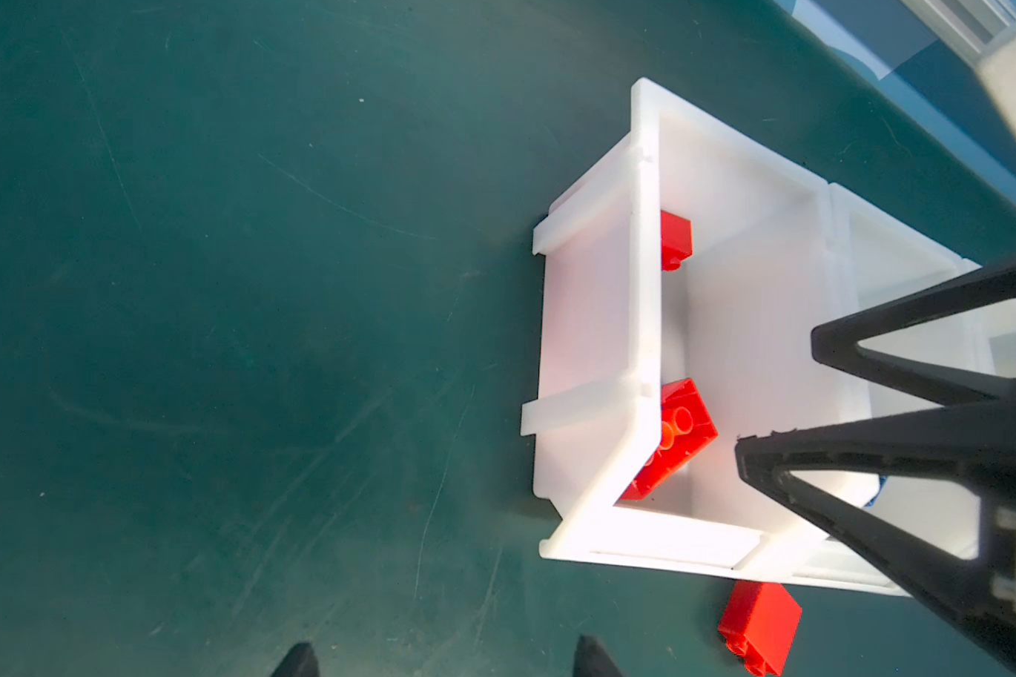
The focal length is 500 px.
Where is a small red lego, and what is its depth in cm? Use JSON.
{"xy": [757, 623], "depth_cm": 25.2}
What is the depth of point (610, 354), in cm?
18.6
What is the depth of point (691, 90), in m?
0.35
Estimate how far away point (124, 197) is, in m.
0.19
